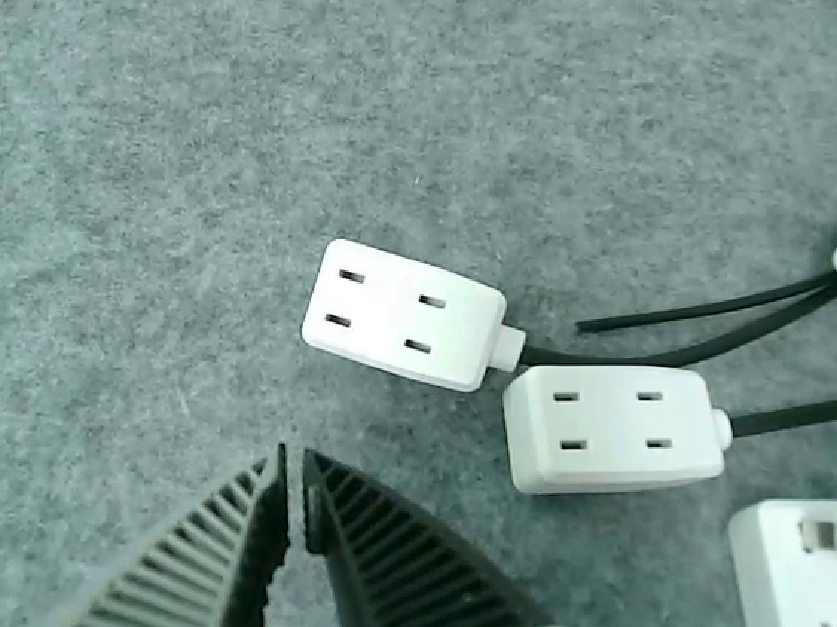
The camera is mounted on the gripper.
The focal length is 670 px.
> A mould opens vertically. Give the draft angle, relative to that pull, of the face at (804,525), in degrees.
82
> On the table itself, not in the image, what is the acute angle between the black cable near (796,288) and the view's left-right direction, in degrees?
13
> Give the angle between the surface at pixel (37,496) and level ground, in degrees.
0
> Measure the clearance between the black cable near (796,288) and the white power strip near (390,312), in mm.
24
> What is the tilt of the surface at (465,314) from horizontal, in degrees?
20
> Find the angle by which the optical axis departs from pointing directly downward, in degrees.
27
